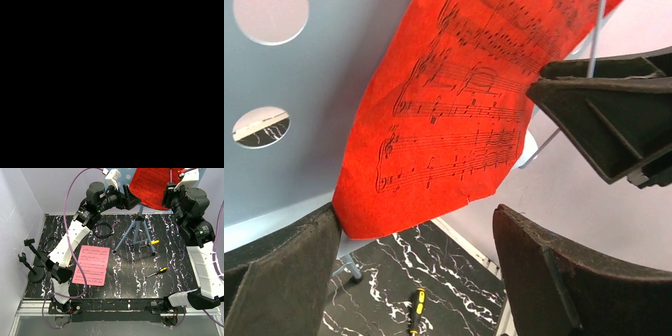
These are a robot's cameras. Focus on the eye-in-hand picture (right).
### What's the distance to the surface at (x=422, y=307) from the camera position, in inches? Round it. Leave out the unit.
25

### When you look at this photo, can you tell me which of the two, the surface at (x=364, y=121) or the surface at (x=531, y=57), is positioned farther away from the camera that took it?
surface at (x=531, y=57)

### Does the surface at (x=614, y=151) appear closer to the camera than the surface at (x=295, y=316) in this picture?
no

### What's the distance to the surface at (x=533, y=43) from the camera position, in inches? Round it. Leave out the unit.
8

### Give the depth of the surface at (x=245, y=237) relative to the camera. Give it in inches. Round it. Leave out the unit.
5

